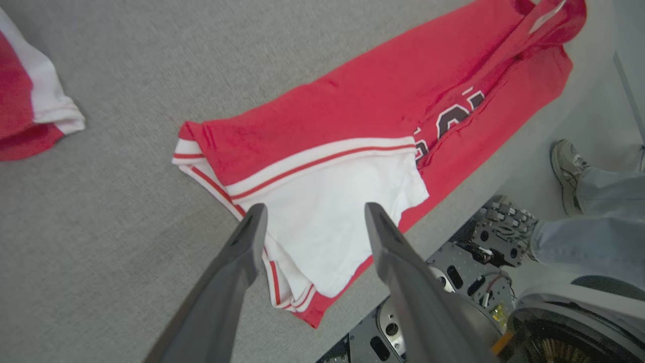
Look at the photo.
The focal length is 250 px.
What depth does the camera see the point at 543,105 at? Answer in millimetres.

approx. 290mm

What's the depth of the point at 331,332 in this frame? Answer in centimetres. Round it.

approx. 22cm

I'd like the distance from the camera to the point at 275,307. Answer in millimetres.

approx. 207mm

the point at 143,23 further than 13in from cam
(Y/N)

N

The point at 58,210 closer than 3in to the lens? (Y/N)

N

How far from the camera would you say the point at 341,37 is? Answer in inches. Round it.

approx. 9in

